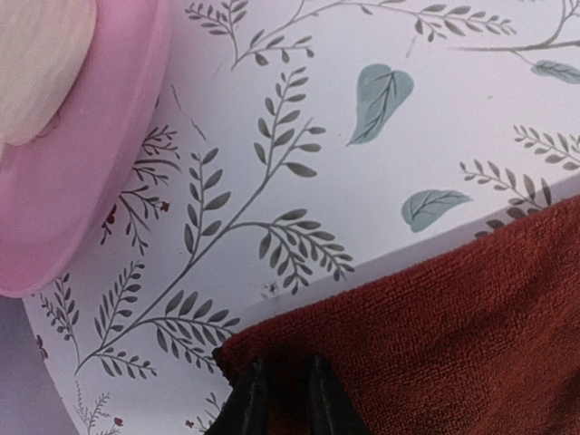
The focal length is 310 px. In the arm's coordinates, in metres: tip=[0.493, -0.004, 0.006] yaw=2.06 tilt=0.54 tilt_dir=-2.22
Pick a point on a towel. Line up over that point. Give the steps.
Towel: at (459, 343)
Spot straight below the gripper: (291, 364)
Error right in the picture ≈ 0.055 m
Error up in the picture ≈ 0.010 m
Picture right, in the arm's axes = (cos(yaw), sin(yaw)) = (cos(2.06), sin(2.06)) = (-0.470, 0.883)
Picture up, in the arm's axes = (-sin(yaw), cos(yaw)) = (-0.883, -0.470)
Move = error right × picture right + error up × picture up = 0.055 × (-0.470, 0.883) + 0.010 × (-0.883, -0.470) = (-0.035, 0.044) m
New position = tip + move = (0.493, -0.004) + (-0.035, 0.044) = (0.458, 0.040) m
Length of the move = √((-0.035)² + 0.044²) = 0.056 m
Lined up before moving (within 0.02 m)? 0.056 ≥ 0.02, so no
